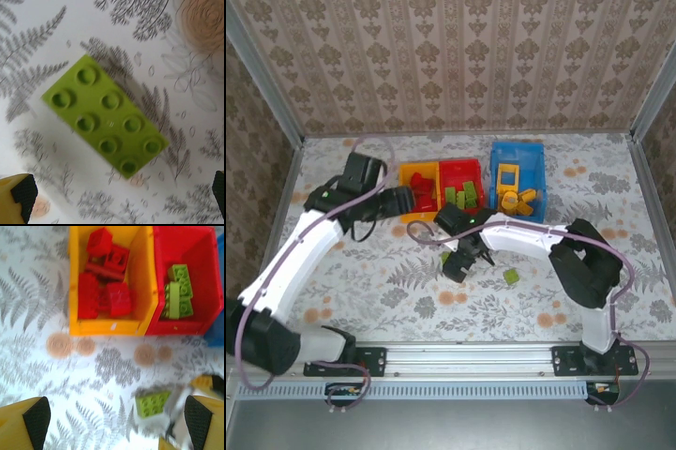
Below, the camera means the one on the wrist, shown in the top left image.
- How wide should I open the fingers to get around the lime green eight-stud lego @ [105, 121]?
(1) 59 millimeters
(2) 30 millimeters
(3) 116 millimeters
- (2)
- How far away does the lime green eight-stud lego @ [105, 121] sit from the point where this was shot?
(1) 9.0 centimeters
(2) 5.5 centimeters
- (1)
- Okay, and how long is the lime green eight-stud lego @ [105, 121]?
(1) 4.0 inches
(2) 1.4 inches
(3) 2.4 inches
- (3)
